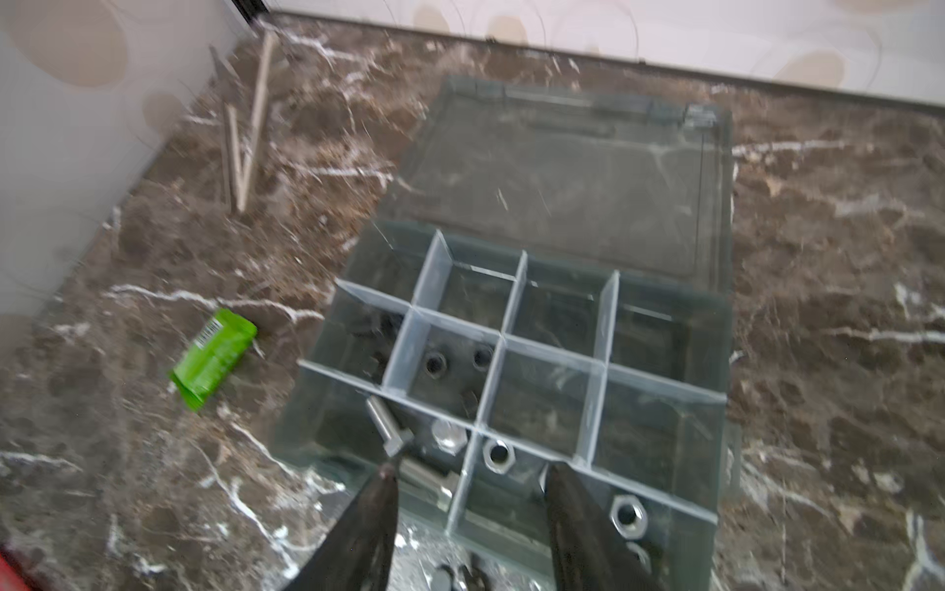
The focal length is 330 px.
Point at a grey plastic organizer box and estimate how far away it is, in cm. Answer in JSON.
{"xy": [602, 386], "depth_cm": 21.6}
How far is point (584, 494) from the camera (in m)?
0.079
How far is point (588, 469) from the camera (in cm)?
20.3
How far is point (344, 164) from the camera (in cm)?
39.0
